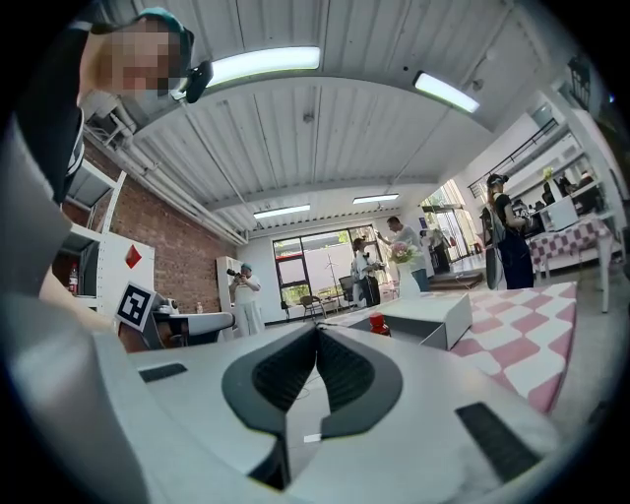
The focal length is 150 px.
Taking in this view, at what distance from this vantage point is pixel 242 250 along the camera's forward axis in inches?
180.97

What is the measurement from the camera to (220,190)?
251.3 centimetres

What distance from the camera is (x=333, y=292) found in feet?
15.165

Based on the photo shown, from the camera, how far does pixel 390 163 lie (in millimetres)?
2679

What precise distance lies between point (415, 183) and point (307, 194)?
9.063 feet

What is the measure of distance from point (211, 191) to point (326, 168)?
227.9 centimetres

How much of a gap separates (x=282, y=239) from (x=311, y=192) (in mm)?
2349

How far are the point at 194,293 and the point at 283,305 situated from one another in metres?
2.603

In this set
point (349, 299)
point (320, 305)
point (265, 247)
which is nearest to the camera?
point (349, 299)

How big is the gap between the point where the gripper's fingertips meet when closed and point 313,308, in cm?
427.1

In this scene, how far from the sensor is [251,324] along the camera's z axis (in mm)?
2243

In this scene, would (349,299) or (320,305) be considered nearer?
(349,299)

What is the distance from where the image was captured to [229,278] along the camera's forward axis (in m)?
3.172

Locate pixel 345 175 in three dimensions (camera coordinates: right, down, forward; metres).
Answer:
(0.625, -1.533, 2.904)

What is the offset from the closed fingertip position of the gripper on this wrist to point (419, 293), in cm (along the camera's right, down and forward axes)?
(52.8, 17.3, 52.9)

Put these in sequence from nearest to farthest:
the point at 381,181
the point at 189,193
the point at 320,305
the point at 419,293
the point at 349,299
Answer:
the point at 419,293 < the point at 189,193 < the point at 381,181 < the point at 349,299 < the point at 320,305

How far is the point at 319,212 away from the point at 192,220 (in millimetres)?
3306

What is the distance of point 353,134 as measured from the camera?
75.31 inches

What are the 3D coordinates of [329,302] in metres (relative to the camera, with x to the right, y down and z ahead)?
(0.418, 1.608, 4.254)

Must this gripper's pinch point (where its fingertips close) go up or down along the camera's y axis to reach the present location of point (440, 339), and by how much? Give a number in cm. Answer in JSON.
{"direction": "down", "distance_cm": 12.8}

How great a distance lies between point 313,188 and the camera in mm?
2929

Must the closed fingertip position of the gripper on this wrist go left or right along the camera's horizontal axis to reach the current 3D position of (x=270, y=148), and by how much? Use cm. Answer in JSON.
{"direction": "left", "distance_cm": 66.2}

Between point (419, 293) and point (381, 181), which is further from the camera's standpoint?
point (381, 181)

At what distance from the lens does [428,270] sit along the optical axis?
447.0cm

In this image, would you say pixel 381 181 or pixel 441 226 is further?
pixel 441 226

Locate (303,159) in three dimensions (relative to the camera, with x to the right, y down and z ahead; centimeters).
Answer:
(-19.6, -151.2, 230.7)

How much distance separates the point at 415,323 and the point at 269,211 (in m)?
3.126
